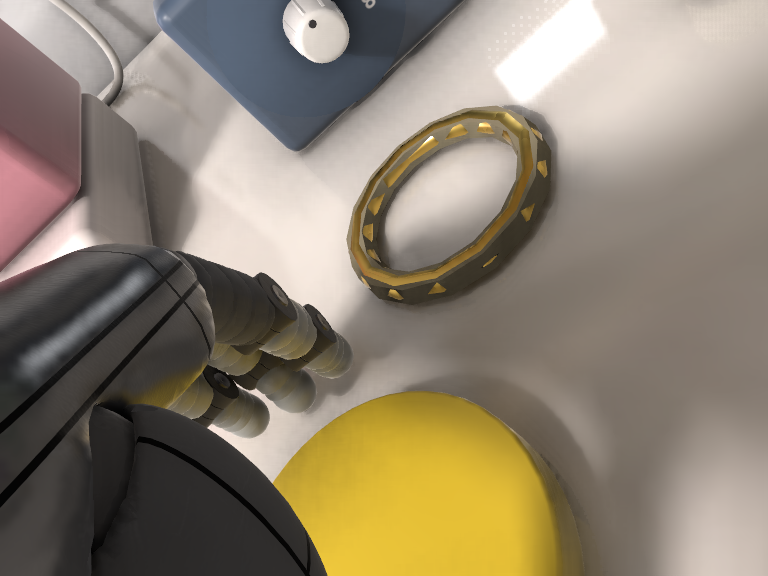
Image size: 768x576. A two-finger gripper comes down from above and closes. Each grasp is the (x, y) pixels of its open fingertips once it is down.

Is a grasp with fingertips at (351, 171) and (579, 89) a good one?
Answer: No

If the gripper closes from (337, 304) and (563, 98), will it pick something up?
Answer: Yes

